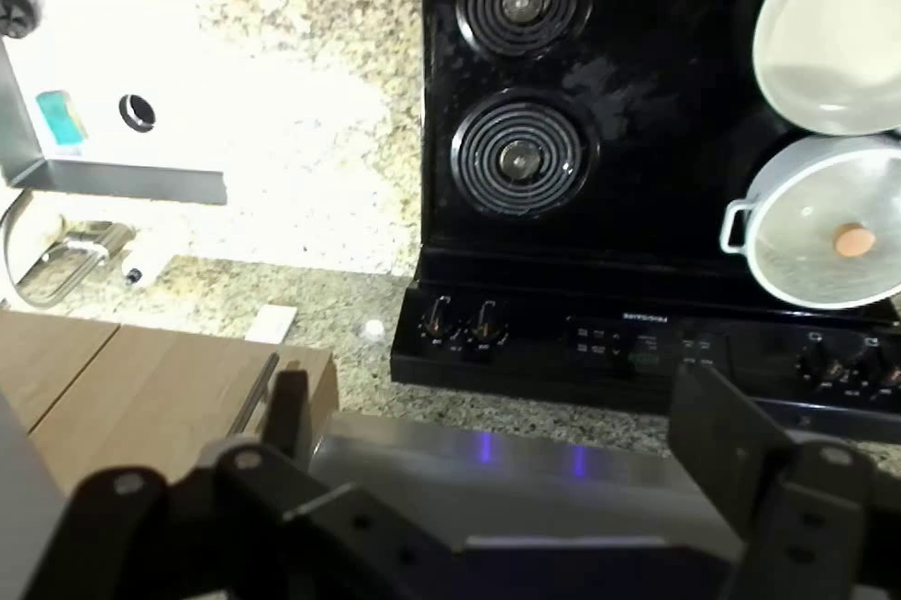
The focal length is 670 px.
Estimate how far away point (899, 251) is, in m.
0.922
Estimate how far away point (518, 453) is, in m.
0.431
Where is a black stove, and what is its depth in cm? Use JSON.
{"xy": [606, 129], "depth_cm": 103.4}
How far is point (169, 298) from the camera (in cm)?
129.8
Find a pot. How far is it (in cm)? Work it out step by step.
Position in the image: (846, 227)
Edges: (835, 138), (835, 308)
Apparent size = 308 - 138 = 170 px
Physical size ≈ 23.8 cm
Depth = focal length × physical size / apparent size = 670 × 23.8 / 170 = 93.8 cm
